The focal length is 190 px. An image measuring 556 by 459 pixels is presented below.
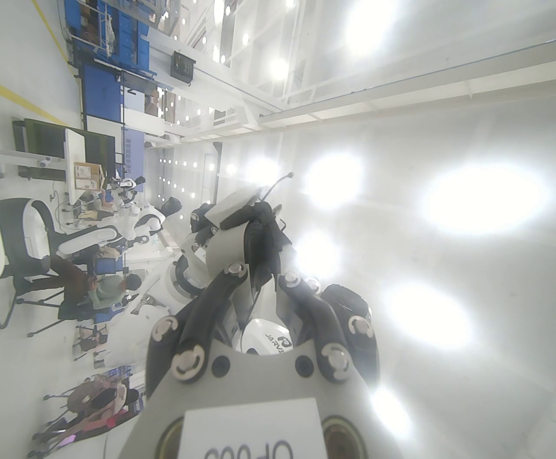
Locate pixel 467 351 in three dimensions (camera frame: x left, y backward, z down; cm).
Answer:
(-315.3, -304.8, 194.0)

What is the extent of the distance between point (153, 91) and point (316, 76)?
14.284ft

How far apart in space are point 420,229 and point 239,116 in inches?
215.02

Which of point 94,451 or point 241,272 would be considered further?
point 94,451

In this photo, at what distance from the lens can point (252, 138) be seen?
608.6 centimetres

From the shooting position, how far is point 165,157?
7.215 m

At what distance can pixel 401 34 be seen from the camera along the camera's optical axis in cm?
352.9

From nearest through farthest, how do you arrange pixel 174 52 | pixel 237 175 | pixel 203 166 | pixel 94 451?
pixel 94 451
pixel 174 52
pixel 237 175
pixel 203 166

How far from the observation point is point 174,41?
457.5 cm

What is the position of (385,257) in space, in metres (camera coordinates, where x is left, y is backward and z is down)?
(-2.344, -3.828, 0.581)

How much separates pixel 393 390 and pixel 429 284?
2.090 metres

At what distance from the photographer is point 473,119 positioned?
10.216ft

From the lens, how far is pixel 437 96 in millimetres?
3375

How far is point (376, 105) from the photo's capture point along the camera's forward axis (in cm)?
388.7

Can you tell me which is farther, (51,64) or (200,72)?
(200,72)

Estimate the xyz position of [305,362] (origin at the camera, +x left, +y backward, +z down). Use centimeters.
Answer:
(-1.2, -6.3, 4.4)

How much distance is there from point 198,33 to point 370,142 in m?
5.605

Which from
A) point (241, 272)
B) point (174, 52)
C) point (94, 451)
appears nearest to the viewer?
point (241, 272)

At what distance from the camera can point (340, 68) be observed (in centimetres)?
421.1

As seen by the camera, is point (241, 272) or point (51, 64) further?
point (51, 64)

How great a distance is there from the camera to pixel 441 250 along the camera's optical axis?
3.332 m

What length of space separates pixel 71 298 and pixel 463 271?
5803mm

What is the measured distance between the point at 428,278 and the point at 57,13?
8065 mm
